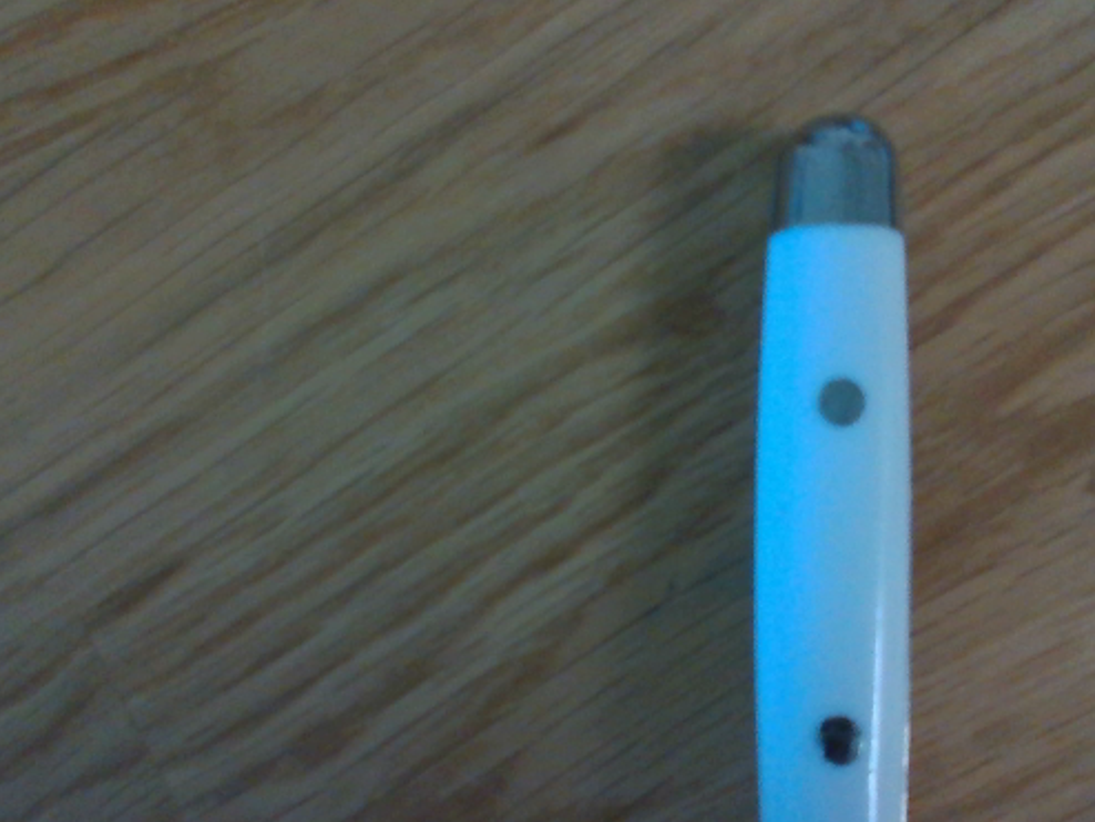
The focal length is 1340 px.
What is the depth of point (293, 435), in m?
0.156
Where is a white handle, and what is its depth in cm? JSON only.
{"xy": [832, 433], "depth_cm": 13.7}
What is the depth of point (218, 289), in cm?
15.8
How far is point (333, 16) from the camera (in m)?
0.160
